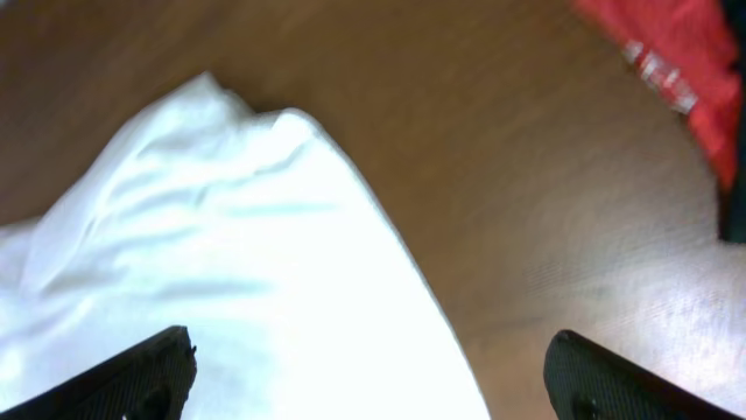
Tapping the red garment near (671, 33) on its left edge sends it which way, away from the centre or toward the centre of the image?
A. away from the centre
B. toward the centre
A. away from the centre
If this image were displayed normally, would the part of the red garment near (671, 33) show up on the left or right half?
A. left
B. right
B. right
